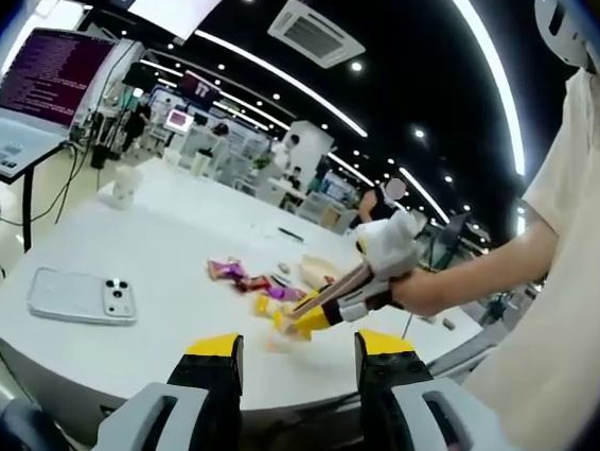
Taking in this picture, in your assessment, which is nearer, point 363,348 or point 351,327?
point 363,348

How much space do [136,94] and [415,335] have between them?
171.49 inches

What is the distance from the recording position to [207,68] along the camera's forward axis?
4.384 meters

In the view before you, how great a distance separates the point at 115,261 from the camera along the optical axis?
254 millimetres

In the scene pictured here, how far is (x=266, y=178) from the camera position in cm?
277.1

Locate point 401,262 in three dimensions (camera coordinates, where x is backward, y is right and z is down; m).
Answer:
(-0.249, 0.122, 0.044)

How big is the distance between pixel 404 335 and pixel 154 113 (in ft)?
19.515

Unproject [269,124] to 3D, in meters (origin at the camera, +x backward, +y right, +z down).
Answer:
(-5.301, -0.760, -2.573)

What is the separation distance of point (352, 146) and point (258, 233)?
4.909 m

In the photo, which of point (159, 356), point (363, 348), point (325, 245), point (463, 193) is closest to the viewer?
point (363, 348)

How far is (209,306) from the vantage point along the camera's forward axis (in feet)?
1.002

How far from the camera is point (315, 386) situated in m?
0.251

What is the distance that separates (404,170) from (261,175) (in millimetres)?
3721

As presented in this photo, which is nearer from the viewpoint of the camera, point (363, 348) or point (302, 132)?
point (363, 348)

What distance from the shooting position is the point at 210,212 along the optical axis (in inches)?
26.98

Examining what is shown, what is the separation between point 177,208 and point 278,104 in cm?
542.6

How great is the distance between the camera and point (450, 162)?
3594 mm

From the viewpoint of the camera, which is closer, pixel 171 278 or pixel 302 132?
pixel 171 278

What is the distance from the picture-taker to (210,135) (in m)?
1.950

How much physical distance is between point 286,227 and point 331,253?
232mm

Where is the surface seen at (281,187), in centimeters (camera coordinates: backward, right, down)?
(-317.2, -26.4, -54.5)

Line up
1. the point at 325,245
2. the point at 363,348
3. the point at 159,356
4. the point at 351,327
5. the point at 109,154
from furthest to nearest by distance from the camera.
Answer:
the point at 109,154
the point at 325,245
the point at 351,327
the point at 159,356
the point at 363,348

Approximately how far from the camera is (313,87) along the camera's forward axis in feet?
11.971
